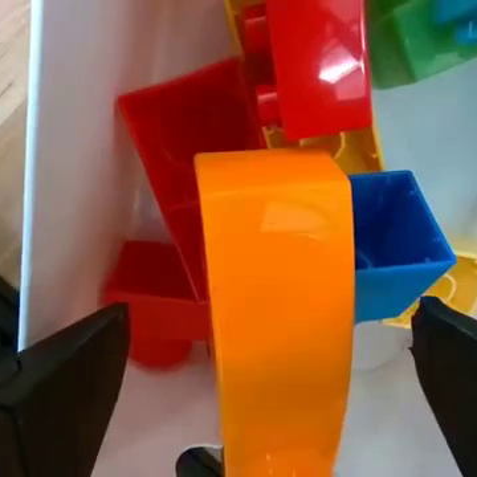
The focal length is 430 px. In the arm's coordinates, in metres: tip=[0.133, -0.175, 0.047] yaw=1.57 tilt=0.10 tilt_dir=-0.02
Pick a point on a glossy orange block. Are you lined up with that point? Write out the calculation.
Glossy orange block: at (280, 292)
Spot straight below the gripper: (267, 317)
Error right in the image ≈ 0.001 m
Error up in the image ≈ 0.018 m
Image right, in the arm's axes = (cos(yaw), sin(yaw)) = (cos(1.57), sin(1.57)) = (0.001, 1.000)
Image up, in the arm's axes = (-sin(yaw), cos(yaw)) = (-1.000, 0.001)
Move = error right · image right + error up · image up = 0.001 · (0.001, 1.000) + 0.018 · (-1.000, 0.001) = (-0.018, 0.001) m
Goal = tip + move = (0.133, -0.175) + (-0.018, 0.001) = (0.115, -0.174) m
Distance to move = √((-0.018)² + 0.001²) = 0.018 m
Lined up (within 0.02 m)? 0.018 < 0.02, so yes
